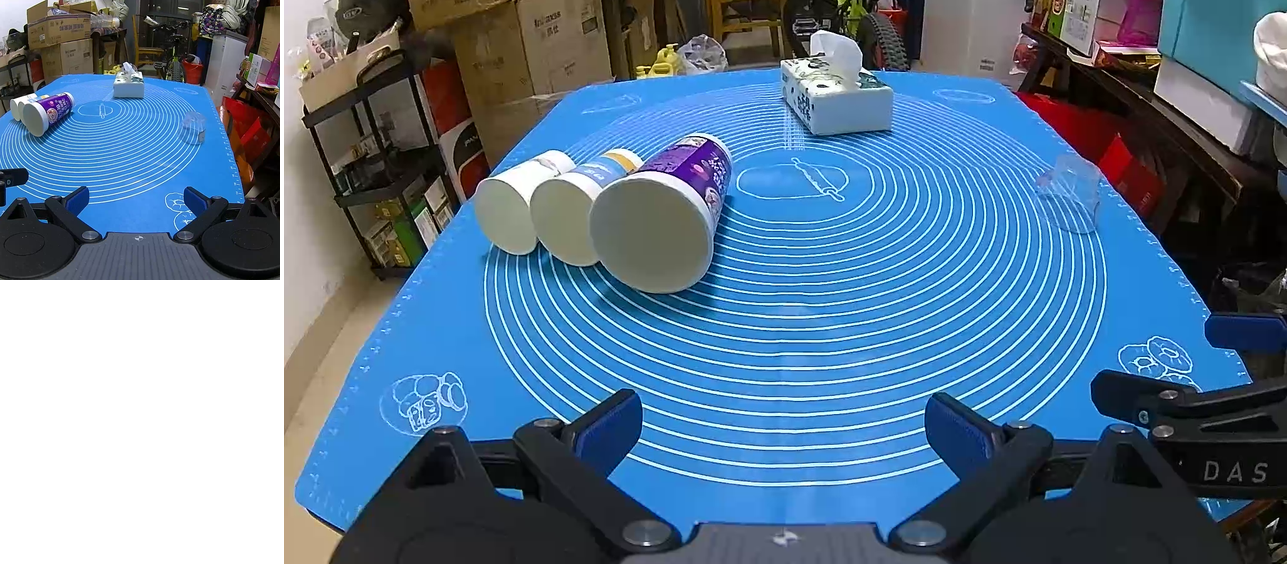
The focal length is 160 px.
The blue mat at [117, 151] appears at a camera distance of 29 centimeters.
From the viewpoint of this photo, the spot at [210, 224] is 6 centimeters away.
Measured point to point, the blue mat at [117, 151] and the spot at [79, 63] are 115 centimeters apart.
